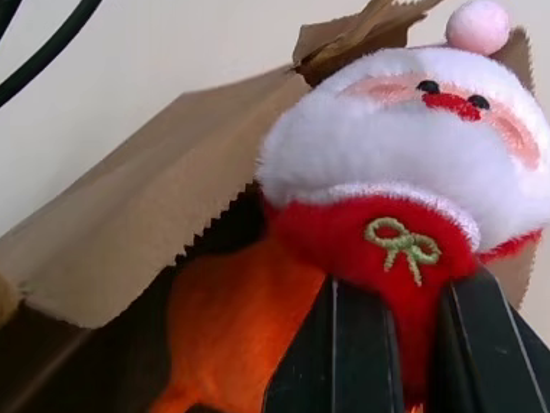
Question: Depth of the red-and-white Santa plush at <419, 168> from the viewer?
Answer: 0.087 metres

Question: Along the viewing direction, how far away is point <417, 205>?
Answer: 0.076 metres

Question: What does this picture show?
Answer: It shows a dark gripper holding a red and white Santa plush in front of an open brown paper bag with something orange at its opening.

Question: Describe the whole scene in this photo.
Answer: A plush Santa with a fluffy white beard, a red body and a green embroidered bow is held between dark gripper fingers. Behind it is an open brown paper bag with a jagged edge, with a soft-looking orange item at its opening. A pale surface fills the background, and a dark cable crosses the upper left corner.

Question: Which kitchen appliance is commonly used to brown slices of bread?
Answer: A toaster

